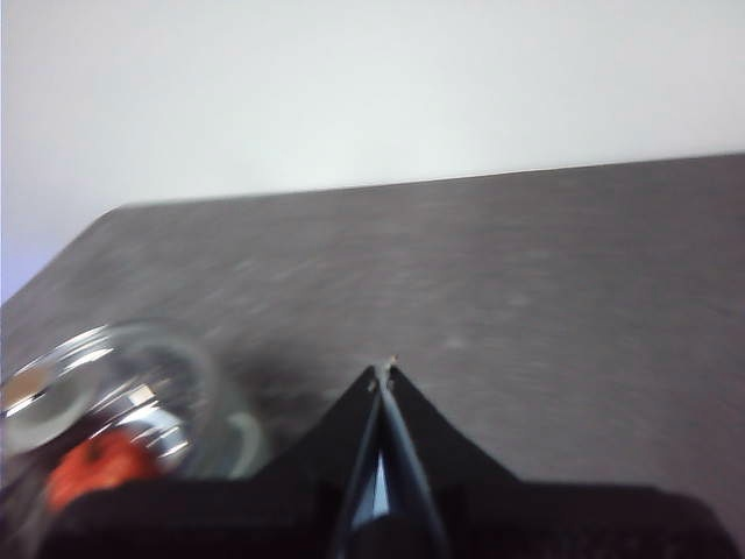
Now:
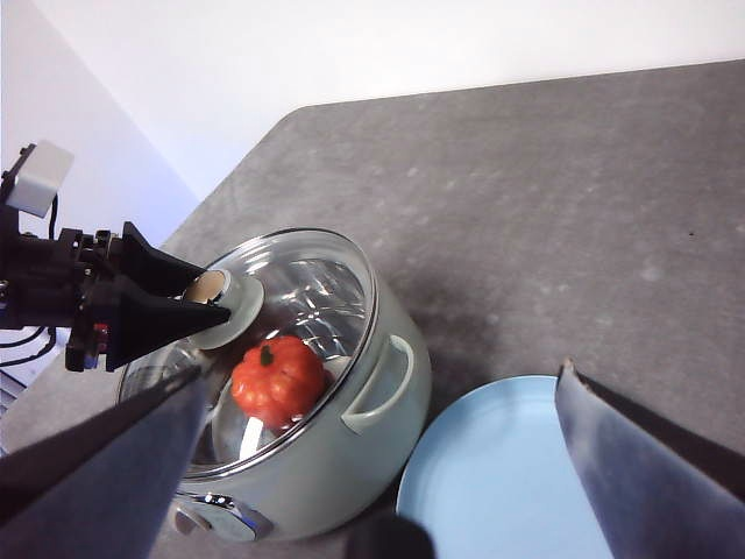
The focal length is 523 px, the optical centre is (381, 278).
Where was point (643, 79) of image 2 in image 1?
[435, 188]
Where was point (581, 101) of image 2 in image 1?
[389, 204]
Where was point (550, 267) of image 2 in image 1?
[375, 343]
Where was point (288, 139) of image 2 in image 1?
[108, 235]
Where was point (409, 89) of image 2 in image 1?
[237, 190]
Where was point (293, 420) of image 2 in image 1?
hidden
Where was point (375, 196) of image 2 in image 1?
[207, 288]
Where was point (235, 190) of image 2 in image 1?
[44, 289]
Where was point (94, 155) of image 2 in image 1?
out of view
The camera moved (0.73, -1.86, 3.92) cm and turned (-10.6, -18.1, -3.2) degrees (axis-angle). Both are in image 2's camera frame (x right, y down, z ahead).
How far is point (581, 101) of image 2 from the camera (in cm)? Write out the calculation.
Same point in image 1: (389, 204)
Lens distortion: small
Corrected for the turn = (389, 204) rotated by (10.6, 18.1, 3.2) degrees = (573, 98)
Parallax in x = 573 - 581 = -8 px, too small to triangulate
Estimated depth: about 67.7 cm
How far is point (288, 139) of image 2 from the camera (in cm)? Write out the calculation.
Same point in image 1: (108, 235)
Lens distortion: small
Corrected for the turn = (108, 235) rotated by (10.6, 18.1, 3.2) degrees = (294, 134)
Parallax in x = 294 - 288 = 6 px, too small to triangulate
Estimated depth: about 97.8 cm
